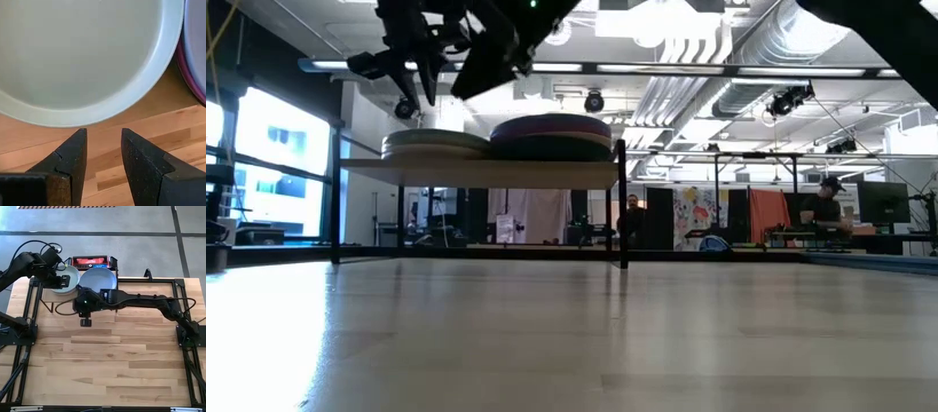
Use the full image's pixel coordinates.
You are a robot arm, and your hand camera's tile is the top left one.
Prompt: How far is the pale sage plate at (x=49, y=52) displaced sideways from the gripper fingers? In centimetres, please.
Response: That's 4.6 centimetres left.

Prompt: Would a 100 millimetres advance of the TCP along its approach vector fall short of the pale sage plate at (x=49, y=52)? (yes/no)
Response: No.

